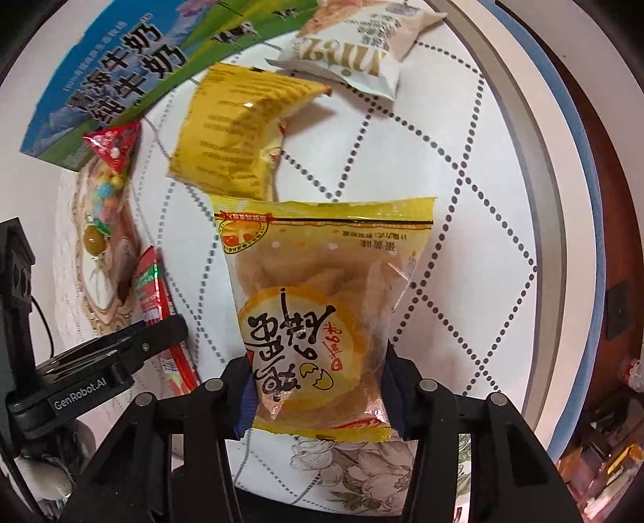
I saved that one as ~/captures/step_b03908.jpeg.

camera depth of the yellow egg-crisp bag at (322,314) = 8.9cm.
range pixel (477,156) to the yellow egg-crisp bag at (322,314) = 10.2cm.
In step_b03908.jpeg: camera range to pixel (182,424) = 6.2cm.
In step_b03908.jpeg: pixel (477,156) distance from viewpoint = 9.1cm.
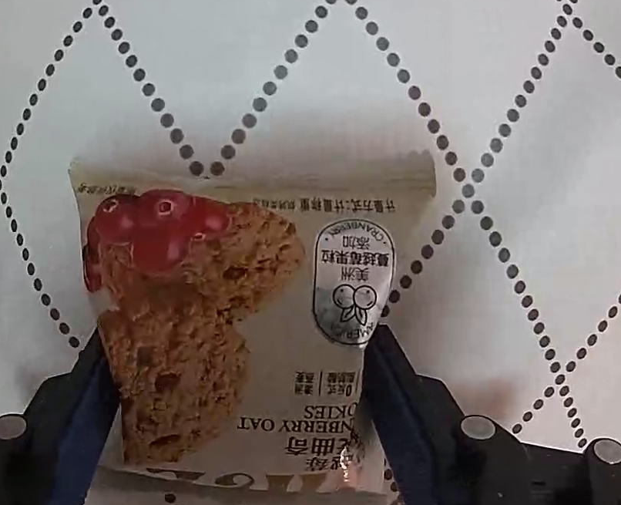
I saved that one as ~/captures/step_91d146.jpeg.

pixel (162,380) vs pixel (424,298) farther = Pixel (424,298).
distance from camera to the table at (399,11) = 10.7cm.
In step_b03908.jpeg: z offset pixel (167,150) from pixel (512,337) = 4.7cm.
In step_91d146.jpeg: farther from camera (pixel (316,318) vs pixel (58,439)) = Pixel (316,318).
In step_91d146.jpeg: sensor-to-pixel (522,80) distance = 10.5cm.
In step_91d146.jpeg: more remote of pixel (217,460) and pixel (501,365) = Pixel (501,365).
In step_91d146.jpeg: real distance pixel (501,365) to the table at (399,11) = 9.3cm.
